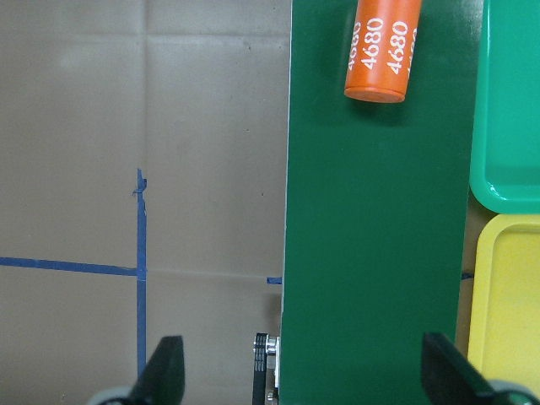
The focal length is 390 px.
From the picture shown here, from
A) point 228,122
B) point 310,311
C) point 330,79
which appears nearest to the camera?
point 330,79

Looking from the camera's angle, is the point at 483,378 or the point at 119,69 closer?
the point at 483,378

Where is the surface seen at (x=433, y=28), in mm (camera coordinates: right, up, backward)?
(123, 134, -303)

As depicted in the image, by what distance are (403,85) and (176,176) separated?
0.24m

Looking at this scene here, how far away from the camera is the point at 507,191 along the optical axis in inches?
14.41

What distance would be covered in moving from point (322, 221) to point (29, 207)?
1.075 feet

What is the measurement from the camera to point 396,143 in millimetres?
316

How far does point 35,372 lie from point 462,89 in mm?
536

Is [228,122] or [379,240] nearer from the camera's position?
[379,240]

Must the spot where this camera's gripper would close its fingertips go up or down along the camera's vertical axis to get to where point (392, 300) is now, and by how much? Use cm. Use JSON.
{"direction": "down", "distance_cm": 2.6}

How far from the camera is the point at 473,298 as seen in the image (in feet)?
1.21

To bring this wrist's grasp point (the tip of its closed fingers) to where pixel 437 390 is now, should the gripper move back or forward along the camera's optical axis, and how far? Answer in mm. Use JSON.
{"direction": "back", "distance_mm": 28}

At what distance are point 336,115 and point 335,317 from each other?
0.17 metres

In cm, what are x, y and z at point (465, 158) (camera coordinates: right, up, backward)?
(15.3, 3.3, -31.3)

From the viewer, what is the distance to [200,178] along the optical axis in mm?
408

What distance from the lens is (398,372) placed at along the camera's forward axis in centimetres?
33.7

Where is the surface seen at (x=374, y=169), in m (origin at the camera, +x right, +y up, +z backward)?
(0.081, 0.025, -0.320)

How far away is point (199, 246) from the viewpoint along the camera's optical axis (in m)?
0.42

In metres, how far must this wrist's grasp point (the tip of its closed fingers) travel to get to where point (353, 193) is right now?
0.18

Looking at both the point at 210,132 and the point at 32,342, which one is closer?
the point at 210,132

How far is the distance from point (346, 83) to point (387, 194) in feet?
0.31

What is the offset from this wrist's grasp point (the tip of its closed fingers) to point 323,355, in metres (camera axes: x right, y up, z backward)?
(0.032, -0.076, -0.182)

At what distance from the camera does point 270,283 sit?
0.41m

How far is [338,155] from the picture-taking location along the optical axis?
1.054 ft

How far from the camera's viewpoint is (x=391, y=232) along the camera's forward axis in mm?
325

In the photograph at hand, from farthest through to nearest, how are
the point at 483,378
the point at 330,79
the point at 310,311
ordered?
1. the point at 310,311
2. the point at 330,79
3. the point at 483,378

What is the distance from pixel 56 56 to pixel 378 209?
364mm
